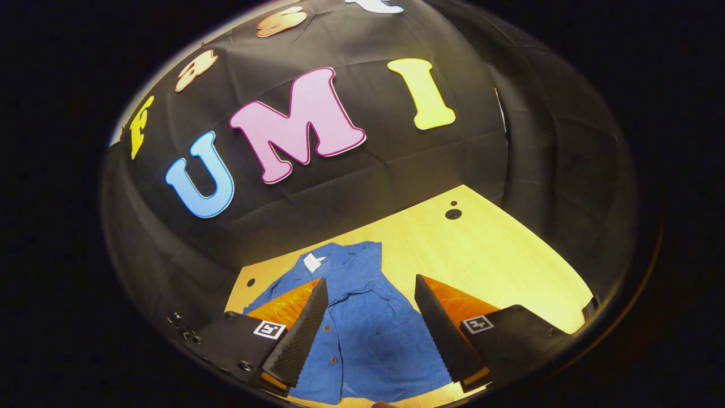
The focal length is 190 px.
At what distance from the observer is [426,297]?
113mm

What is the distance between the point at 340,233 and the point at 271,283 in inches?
14.11

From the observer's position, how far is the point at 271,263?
70.2cm

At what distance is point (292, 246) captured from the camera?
710mm

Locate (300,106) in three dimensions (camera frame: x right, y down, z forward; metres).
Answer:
(-0.176, -0.324, 0.411)

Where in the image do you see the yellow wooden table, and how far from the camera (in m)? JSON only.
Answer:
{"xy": [498, 255], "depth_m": 0.334}

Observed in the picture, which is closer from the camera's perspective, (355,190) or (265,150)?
(265,150)

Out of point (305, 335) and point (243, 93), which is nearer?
point (305, 335)

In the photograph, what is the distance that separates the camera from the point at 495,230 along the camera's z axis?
0.40 meters

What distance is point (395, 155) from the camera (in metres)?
0.55

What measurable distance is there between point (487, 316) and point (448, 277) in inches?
13.29

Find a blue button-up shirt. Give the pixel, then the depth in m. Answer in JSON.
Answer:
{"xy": [363, 335], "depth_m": 0.289}

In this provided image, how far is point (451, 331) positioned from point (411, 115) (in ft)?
1.91

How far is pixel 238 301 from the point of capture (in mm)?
520

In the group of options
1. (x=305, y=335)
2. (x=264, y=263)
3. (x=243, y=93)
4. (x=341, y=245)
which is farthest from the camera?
(x=264, y=263)

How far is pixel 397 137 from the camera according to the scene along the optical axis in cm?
51.4

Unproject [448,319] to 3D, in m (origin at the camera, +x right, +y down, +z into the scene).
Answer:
(0.047, 0.069, 0.074)

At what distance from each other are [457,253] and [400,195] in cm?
32.0

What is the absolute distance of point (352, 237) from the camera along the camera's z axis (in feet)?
2.17
